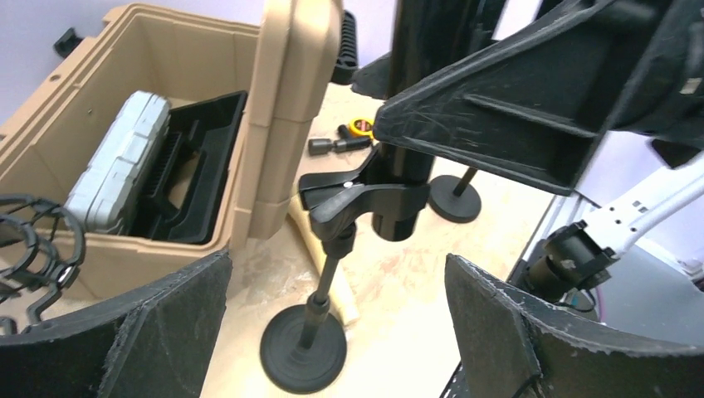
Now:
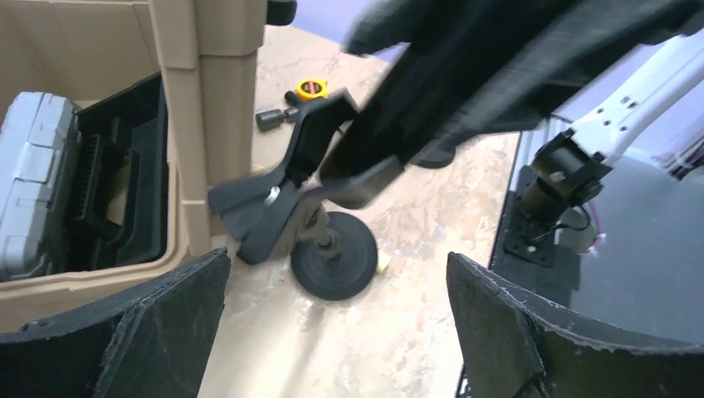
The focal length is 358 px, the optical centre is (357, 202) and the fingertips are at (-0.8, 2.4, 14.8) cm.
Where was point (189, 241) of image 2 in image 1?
[230, 237]
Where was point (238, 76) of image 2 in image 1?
[295, 135]
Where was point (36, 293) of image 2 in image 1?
[113, 248]
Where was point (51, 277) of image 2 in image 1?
[126, 238]
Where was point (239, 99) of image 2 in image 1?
[293, 149]
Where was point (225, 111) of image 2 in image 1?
[281, 154]
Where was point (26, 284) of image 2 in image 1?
[108, 239]
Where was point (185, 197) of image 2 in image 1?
[236, 204]
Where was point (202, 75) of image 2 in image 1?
[271, 129]
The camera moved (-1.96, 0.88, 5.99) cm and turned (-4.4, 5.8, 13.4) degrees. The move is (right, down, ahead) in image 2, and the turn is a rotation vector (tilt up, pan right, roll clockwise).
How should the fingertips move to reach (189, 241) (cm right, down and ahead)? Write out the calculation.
In image 1: (230, 237)
Lens distortion: small
Corrected for the turn = (230, 237) rotated by (4.4, -5.8, -13.4) degrees = (198, 244)
Parallax in x = 198 - 189 = 9 px, too small to triangulate
Depth by eye: about 23.1 cm
Right of the camera = (x - centre x) * depth / focal length = (189 - 357) * 23.1 / 358 = -10.8 cm
Down from the camera = (y - centre y) * depth / focal length = (241 - 202) * 23.1 / 358 = 2.5 cm
From the fingertips = (right, down, depth) - fingertips = (-10.8, 2.5, 23.1) - (-0.8, 2.4, 14.8) = (-10.0, 0.1, 8.3) cm
Would closing now pinch that exact spot? no
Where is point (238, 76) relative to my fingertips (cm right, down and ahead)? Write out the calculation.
In image 1: (295, 135)
Lens distortion: small
Corrected for the turn = (295, 135) rotated by (4.4, -5.8, -13.4) degrees = (238, 126)
Parallax in y = 126 - 76 = 50 px
Pixels from centre = 126 - 202 = -76 px
Depth = (focal length * move down - pixels from centre * move ahead) / parallax = (358 * 0.88 - (-76) * 5.99) / 50 = (315.04 - (-455.24)) / 50 = 770.28 / 50 = 15.4 cm
Right of the camera = (x - centre x) * depth / focal length = (238 - 357) * 15.4 / 358 = -5.1 cm
Down from the camera = (y - centre y) * depth / focal length = (76 - 202) * 15.4 / 358 = -5.4 cm
From the fingertips = (right, down, depth) - fingertips = (-5.1, -5.4, 15.4) - (-0.8, 2.4, 14.8) = (-4.3, -7.8, 0.6) cm
Would closing now pinch that exact spot? no
